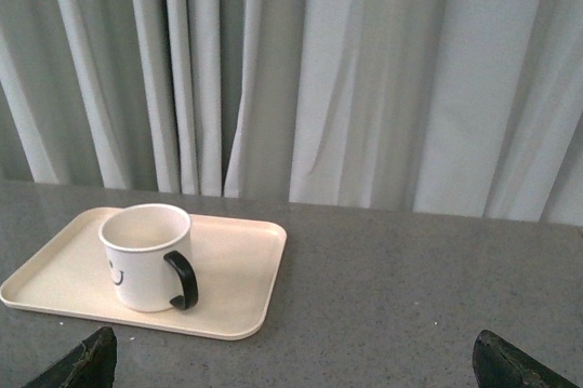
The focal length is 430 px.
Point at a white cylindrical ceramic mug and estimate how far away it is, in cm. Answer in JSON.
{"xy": [159, 250], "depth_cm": 42.2}
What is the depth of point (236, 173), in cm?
68.2
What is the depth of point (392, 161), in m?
0.64
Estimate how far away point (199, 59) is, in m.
0.58
